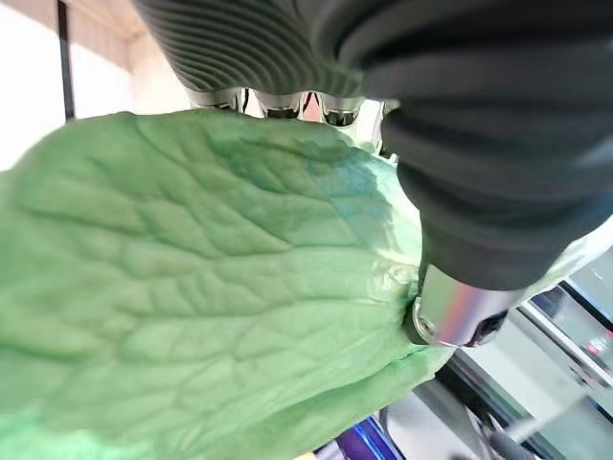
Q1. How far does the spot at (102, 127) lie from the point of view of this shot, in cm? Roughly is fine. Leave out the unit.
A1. 8

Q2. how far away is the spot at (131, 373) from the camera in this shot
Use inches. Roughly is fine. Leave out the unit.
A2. 3

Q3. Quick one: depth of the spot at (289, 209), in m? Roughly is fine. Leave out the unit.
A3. 0.10

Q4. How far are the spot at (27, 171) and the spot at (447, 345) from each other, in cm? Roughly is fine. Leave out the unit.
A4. 13

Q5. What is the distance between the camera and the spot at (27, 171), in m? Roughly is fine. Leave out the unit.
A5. 0.07

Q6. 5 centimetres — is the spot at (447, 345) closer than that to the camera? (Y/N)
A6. N

